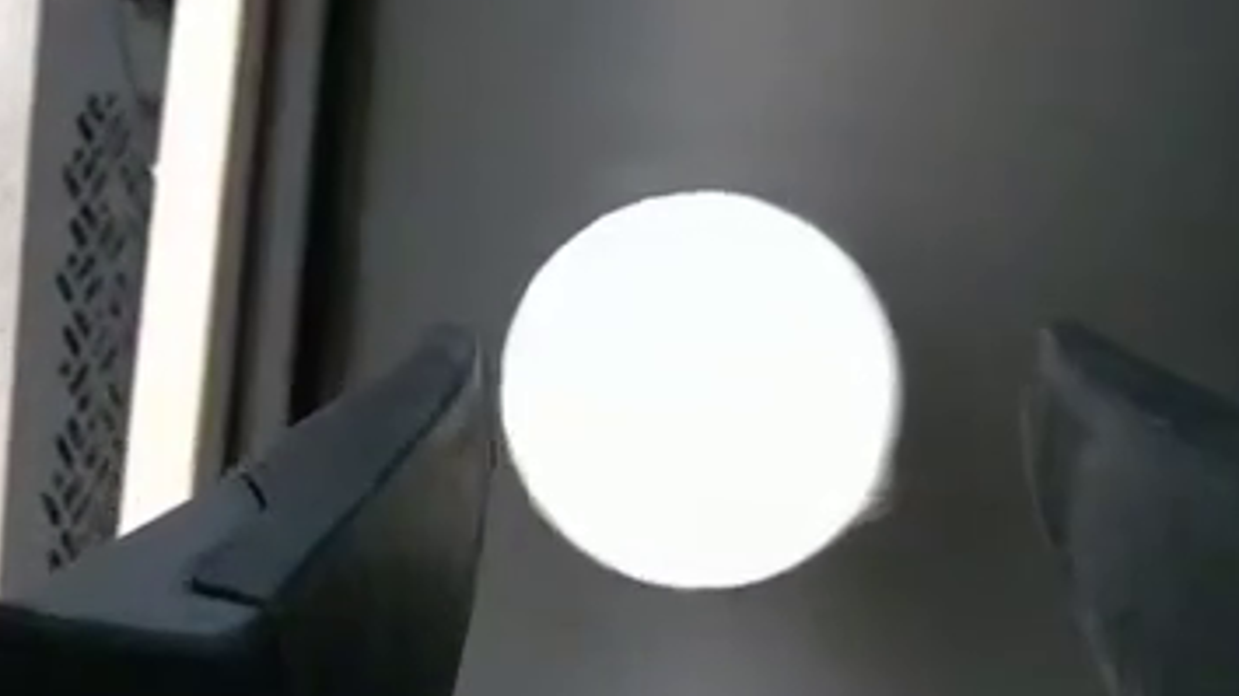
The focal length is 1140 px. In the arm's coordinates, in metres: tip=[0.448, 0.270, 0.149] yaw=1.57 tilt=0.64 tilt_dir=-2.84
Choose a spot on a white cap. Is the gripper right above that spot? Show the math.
White cap: at (698, 386)
Where the gripper would land: (776, 396)
Gap right in the picture ≈ -0.008 m
Gap up in the picture ≈ 0.002 m
Picture right, in the arm's axes = (cos(yaw), sin(yaw)) = (cos(1.57), sin(1.57)) = (0.001, 1.000)
Picture up, in the arm's axes = (-sin(yaw), cos(yaw)) = (-1.000, 0.001)
Move = gap right * picture right + gap up * picture up = -0.008 * (0.001, 1.000) + 0.002 * (-1.000, 0.001) = (-0.002, -0.008) m
Goal = tip + move = (0.448, 0.270) + (-0.002, -0.008) = (0.446, 0.262) m
Length of the move = sqrt((-0.002)^2 + (-0.008)^2) = 0.008 m
Lined up (within 0.02 m)? 0.008 < 0.02, so yes
